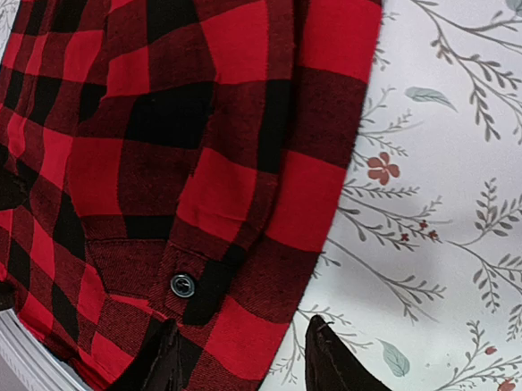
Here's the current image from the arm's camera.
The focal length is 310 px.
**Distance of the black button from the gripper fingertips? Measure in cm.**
4.6

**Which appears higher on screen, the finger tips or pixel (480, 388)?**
the finger tips

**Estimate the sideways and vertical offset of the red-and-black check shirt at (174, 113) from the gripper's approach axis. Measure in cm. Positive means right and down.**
-3.0, -5.5

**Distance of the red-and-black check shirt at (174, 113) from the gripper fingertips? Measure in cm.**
9.6

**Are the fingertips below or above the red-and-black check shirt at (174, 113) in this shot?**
below

